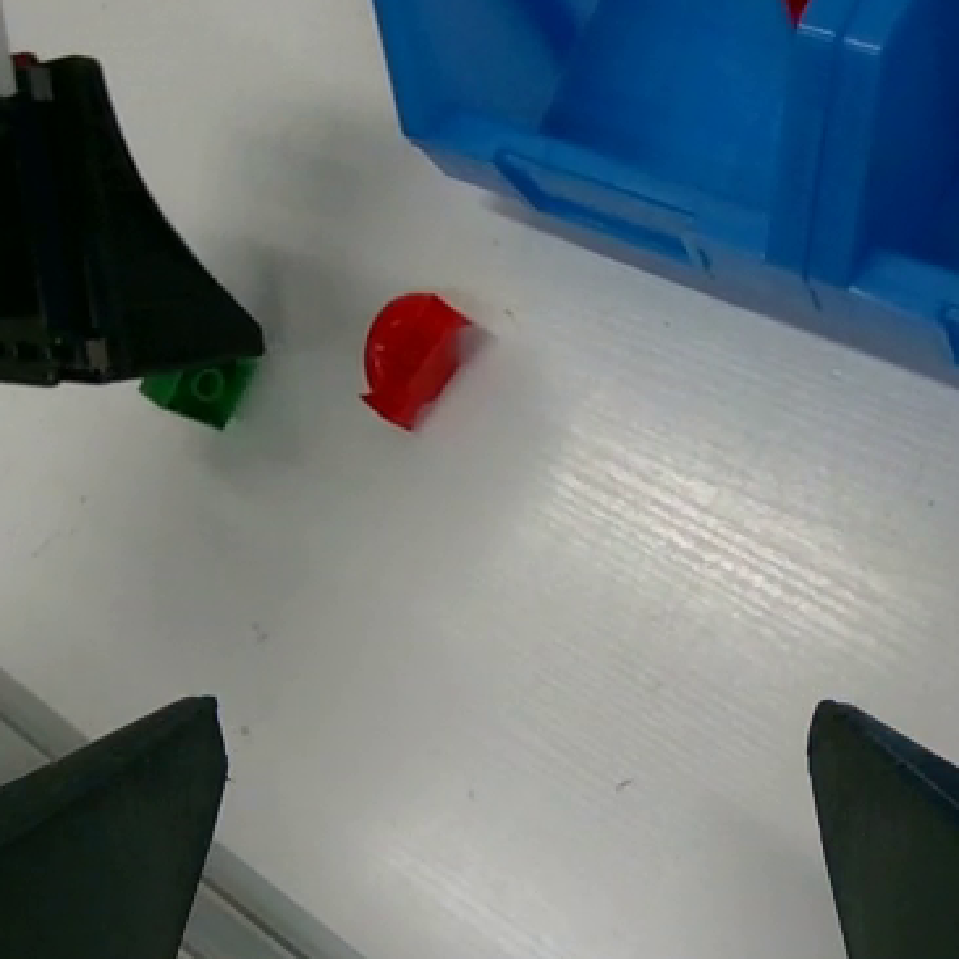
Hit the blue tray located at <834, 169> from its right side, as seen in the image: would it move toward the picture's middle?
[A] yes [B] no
[A] yes
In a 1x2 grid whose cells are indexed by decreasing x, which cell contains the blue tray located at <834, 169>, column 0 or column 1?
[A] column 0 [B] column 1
[A] column 0
